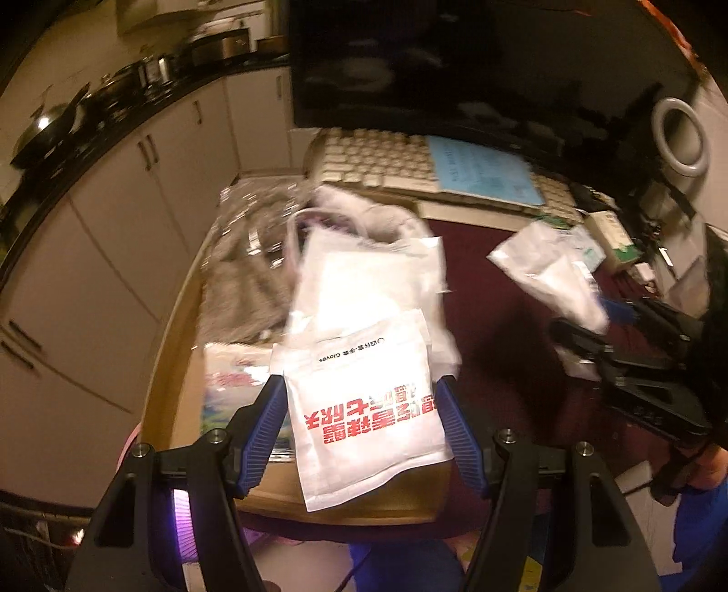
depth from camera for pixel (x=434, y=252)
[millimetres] 235 millimetres
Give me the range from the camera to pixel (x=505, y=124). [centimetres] 33.4 centimetres
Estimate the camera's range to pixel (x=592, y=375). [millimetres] 136 millimetres
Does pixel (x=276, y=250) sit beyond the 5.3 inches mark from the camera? yes
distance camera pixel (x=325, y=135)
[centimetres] 37.0 centimetres
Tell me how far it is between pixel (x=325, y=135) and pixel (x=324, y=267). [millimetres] 283 millimetres
